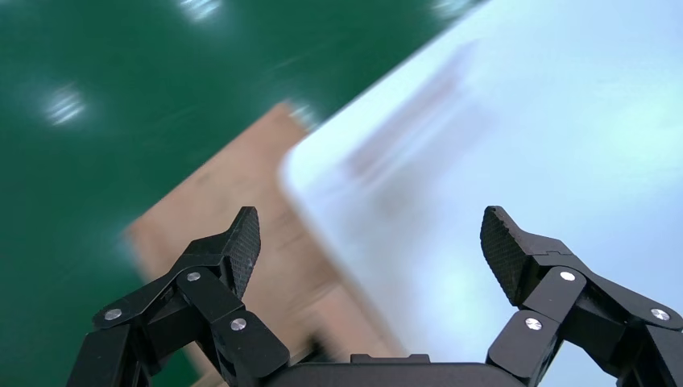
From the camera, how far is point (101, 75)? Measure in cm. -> 42.1 cm
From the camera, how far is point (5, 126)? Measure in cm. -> 42.3 cm
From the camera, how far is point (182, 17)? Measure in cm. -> 41.7 cm
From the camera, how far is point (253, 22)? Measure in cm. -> 41.2 cm
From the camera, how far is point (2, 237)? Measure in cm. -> 41.9 cm
